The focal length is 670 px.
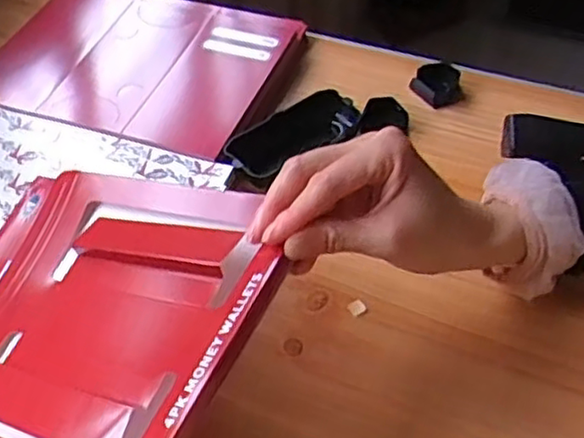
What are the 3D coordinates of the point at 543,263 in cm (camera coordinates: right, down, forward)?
(15.0, 2.7, 40.1)

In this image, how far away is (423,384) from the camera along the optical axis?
0.419 meters

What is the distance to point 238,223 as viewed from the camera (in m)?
0.391

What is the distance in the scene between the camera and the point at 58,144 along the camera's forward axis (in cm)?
54.8

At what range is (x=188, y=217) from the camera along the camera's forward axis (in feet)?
1.348

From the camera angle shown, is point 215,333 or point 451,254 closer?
point 215,333

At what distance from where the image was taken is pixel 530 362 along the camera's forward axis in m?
0.425

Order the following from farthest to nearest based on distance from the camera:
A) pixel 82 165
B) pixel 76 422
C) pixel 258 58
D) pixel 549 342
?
pixel 258 58, pixel 82 165, pixel 549 342, pixel 76 422

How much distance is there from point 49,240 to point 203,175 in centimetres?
12.4

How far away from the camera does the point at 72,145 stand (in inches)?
21.48

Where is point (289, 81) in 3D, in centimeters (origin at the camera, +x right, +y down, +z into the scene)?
(-0.3, -13.2, 64.8)

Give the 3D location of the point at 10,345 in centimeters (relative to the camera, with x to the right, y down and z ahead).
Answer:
(-16.7, 7.5, 40.0)

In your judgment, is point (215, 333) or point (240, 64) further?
point (240, 64)

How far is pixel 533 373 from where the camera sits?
0.421m

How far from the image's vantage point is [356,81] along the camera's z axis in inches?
23.87

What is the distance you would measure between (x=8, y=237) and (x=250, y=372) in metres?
0.200

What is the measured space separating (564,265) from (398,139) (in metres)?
0.136

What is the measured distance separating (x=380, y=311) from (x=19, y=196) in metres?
0.285

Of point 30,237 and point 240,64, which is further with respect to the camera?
point 240,64

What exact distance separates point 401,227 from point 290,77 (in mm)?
323

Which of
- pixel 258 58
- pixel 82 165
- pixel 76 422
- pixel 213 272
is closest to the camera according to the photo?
pixel 76 422

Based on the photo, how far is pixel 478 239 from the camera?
38.8 centimetres
